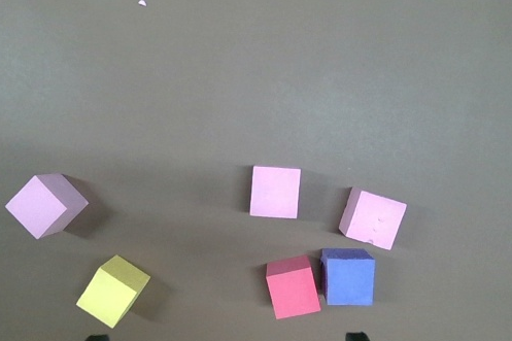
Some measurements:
<question>Taking image rows numbered from the top, is the row of the light blue block at (348,266) minus the row of the pink block at (48,202) positive or negative?
Options: negative | positive</question>
<answer>positive</answer>
<question>The light blue block at (348,266) is not as close as the pink block at (48,202) to which side edge of the photo, left or right?
Options: right | left</question>
<answer>left</answer>
<question>The arm must reach the yellow block at (116,283), starting from the pink cube at (291,283); which direction across the image is that, left or right?
Options: left | right</question>
<answer>left</answer>
<question>If the yellow block at (116,283) were pushed a little toward the right edge of the frame, would it get farther from the centre?
Options: no | yes</question>
<answer>no</answer>
<question>Pushing it away from the image centre, which direction does the light blue block at (348,266) go: right or left?
Options: left | right</question>
<answer>right</answer>
